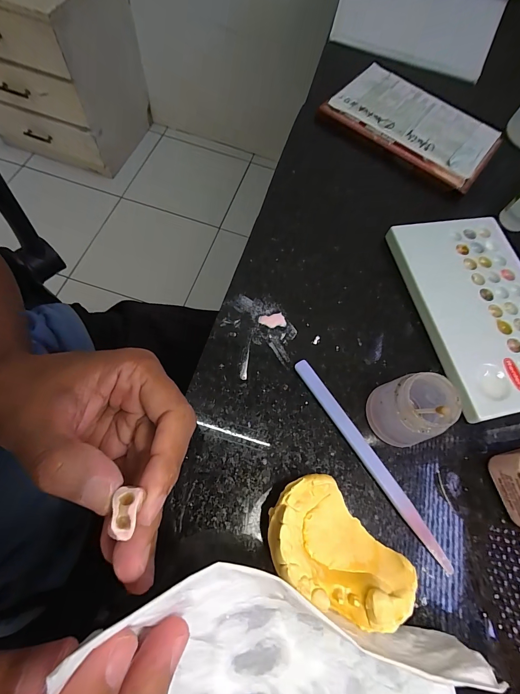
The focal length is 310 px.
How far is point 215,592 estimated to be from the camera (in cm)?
11.7

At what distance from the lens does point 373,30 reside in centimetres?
53.2

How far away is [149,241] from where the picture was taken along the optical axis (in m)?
1.332

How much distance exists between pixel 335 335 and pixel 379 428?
0.068 meters

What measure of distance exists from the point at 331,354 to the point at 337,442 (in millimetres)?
58

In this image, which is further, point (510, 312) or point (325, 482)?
point (510, 312)

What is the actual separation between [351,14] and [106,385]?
643 millimetres

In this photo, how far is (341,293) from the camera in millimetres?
229

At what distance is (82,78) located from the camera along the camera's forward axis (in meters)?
1.127

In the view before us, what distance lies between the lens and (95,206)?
1.292m

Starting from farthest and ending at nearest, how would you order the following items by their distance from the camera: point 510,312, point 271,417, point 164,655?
point 510,312 > point 271,417 > point 164,655

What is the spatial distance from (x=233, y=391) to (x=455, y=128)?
31.7 cm

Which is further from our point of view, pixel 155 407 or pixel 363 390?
pixel 363 390

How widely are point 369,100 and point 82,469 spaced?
14.73 inches

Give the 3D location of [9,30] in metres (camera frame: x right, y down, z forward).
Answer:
(-0.712, -0.894, 0.940)

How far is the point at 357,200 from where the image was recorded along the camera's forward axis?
0.291m

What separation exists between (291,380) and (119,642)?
0.144m

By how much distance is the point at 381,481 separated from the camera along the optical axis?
17.7cm

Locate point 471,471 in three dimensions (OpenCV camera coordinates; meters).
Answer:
(0.130, 0.077, 0.187)

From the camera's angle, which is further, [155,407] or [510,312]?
[510,312]

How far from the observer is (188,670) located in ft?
0.406

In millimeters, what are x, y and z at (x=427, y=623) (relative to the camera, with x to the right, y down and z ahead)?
(86, 142, 151)

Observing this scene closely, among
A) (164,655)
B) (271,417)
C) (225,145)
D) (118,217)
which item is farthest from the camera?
(225,145)
